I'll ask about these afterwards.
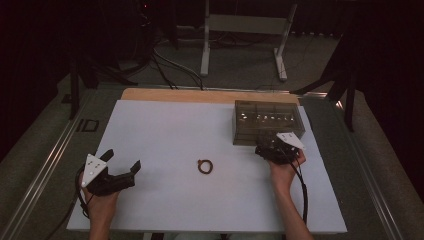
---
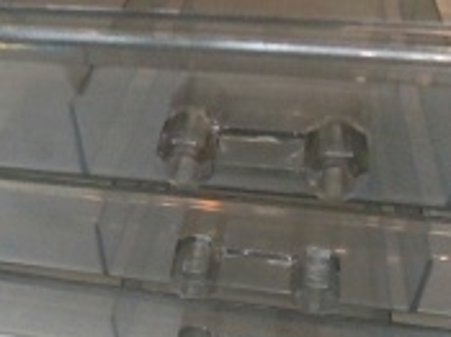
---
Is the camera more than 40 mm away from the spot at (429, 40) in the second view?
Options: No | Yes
Yes
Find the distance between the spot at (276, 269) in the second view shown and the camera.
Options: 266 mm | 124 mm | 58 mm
124 mm
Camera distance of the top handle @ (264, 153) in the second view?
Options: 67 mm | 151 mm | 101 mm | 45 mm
101 mm
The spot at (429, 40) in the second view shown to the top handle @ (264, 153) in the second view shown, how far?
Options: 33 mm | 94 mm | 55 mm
33 mm
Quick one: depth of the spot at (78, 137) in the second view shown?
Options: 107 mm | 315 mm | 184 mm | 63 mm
107 mm
